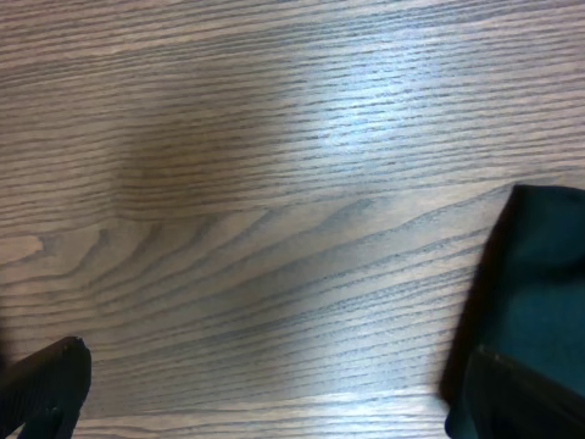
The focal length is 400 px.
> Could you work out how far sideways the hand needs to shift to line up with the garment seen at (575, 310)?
Looks like 16.7 centimeters right.
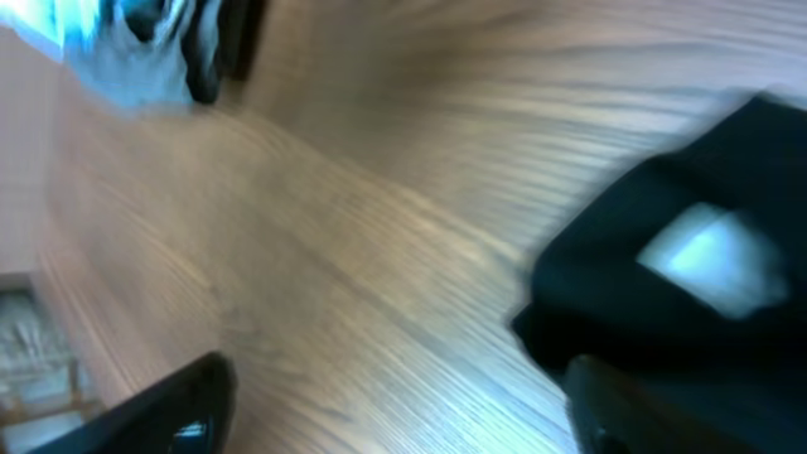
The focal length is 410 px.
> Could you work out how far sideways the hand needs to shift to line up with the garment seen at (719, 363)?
Looks like 13.5 centimeters right.
